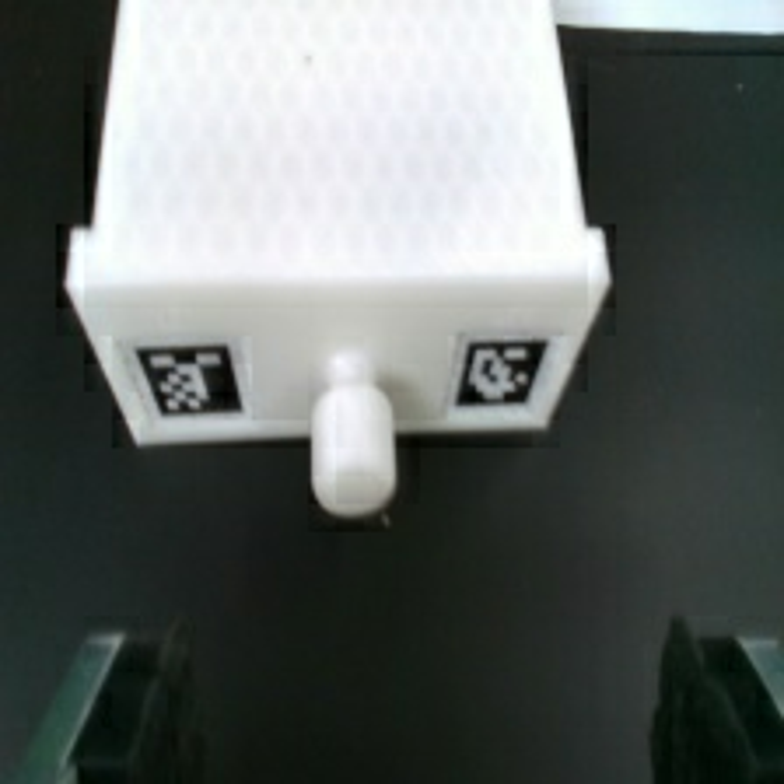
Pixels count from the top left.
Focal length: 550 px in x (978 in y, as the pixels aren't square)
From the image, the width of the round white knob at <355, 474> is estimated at 1.8 cm.
